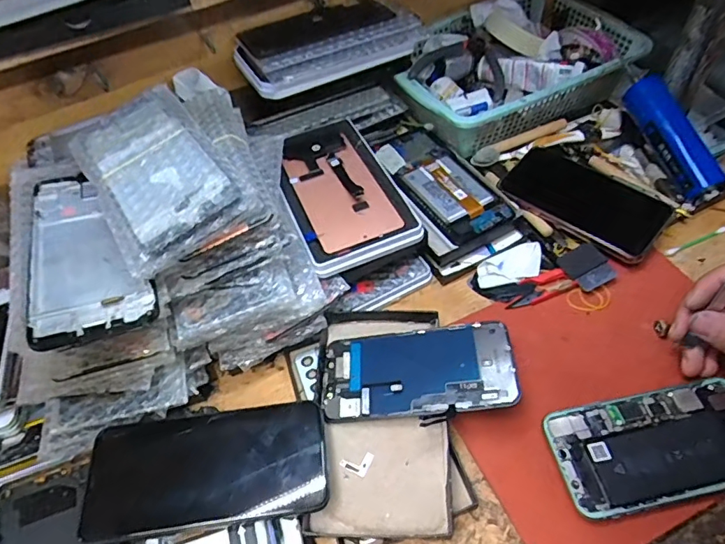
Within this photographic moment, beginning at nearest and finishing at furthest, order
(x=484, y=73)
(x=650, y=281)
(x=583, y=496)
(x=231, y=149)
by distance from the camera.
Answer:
(x=583, y=496)
(x=231, y=149)
(x=650, y=281)
(x=484, y=73)

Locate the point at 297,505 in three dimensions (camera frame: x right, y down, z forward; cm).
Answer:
(-4.2, 15.1, 31.5)

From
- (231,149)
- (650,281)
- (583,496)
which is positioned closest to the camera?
(583,496)

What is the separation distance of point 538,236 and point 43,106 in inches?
19.01

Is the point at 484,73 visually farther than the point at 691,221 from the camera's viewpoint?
Yes

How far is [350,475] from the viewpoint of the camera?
0.346m

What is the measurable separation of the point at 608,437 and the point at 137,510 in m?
0.321

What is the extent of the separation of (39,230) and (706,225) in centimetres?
56.4

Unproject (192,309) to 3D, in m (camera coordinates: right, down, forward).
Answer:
(-0.123, 0.027, 0.355)

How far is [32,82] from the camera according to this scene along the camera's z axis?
44.4 cm

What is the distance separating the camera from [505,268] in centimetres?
44.8

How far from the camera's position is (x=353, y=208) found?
43.1 cm

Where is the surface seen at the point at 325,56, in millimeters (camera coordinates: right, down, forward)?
(-35, -204, 467)

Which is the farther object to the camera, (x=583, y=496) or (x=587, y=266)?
(x=587, y=266)

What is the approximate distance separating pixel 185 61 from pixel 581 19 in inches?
17.95

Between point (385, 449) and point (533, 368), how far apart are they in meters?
0.137

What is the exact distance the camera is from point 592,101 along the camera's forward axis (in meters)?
0.555

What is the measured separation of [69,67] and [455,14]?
0.424m

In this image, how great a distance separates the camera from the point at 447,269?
46.4 centimetres

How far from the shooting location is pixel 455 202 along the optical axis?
0.481 metres

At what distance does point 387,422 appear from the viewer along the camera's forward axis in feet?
1.195

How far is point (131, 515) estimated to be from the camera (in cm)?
30.4

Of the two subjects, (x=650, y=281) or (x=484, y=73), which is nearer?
(x=650, y=281)
